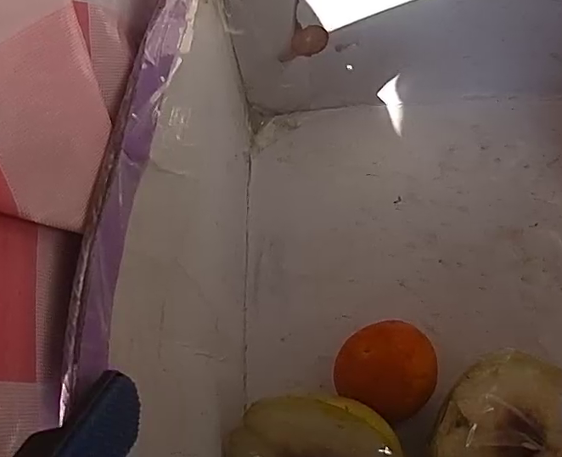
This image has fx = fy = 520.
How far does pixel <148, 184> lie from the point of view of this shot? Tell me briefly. Looks like 15.0 cm.
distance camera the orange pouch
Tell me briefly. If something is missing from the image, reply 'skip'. skip
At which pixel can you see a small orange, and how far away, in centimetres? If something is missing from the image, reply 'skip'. <386, 369>, 18.4 cm
